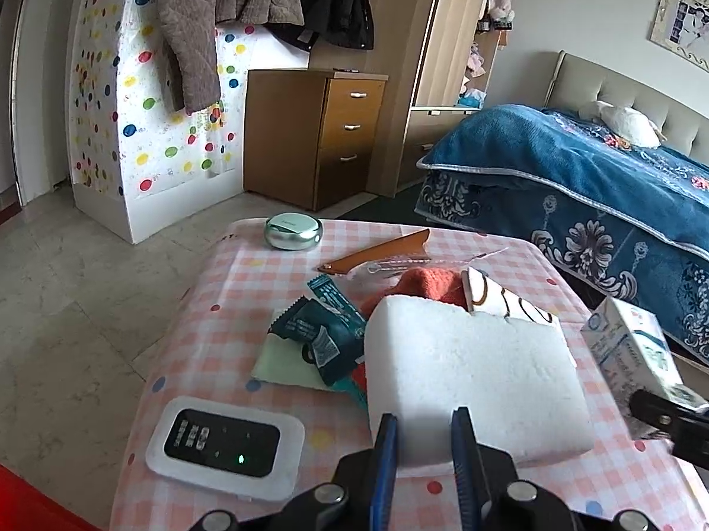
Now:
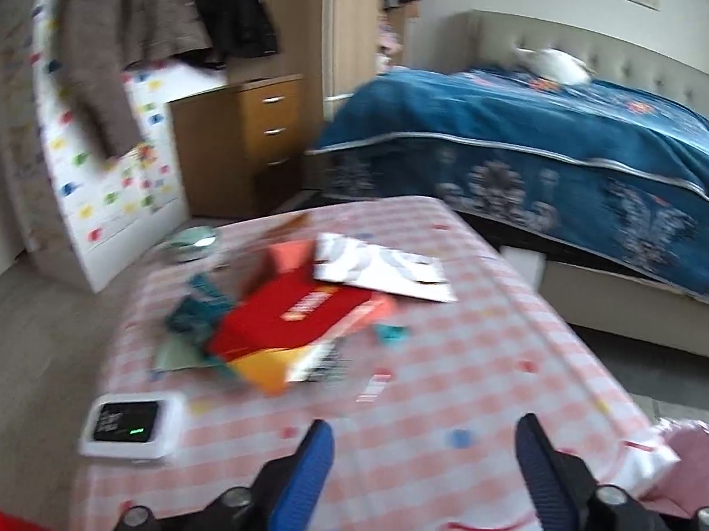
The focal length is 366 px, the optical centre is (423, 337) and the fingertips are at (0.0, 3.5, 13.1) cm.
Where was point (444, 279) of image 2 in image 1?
[564, 341]
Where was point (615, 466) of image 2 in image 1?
out of view
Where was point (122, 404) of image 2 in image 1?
[216, 417]
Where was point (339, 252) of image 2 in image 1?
[486, 294]
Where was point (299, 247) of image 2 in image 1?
[446, 277]
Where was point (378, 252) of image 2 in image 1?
[516, 301]
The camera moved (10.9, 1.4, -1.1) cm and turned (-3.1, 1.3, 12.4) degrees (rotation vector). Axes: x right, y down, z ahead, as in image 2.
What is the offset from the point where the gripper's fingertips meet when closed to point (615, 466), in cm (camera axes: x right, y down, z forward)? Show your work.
In image 1: out of view, so can't triangulate
Estimated depth ≈ 21.7 cm
Right of the camera ≈ 13.3 cm
Down from the camera ≈ 8.9 cm
From the fingertips = (right, down, depth) - fingertips = (13.3, 8.9, 21.7) - (0.0, 3.5, 13.1) = (13.3, 5.4, 8.6) cm
Between the fingers? no
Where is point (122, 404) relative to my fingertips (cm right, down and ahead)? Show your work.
In image 1: (216, 417)
Lens distortion: too large to triangulate
Estimated depth ≈ 20.3 cm
Right of the camera ≈ -22.7 cm
Down from the camera ≈ 5.0 cm
From the fingertips = (right, down, depth) - fingertips = (-22.7, 5.0, 20.3) - (0.0, 3.5, 13.1) = (-22.7, 1.5, 7.2) cm
Between the fingers? no
